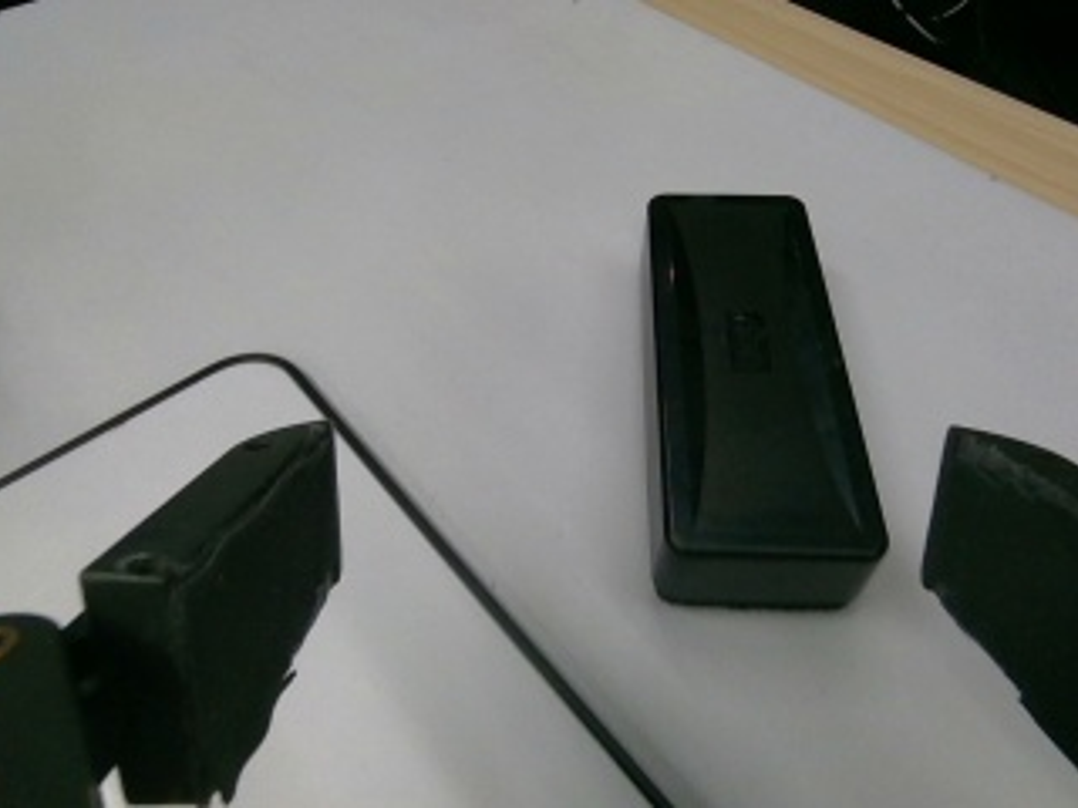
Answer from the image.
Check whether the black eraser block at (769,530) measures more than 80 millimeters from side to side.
No
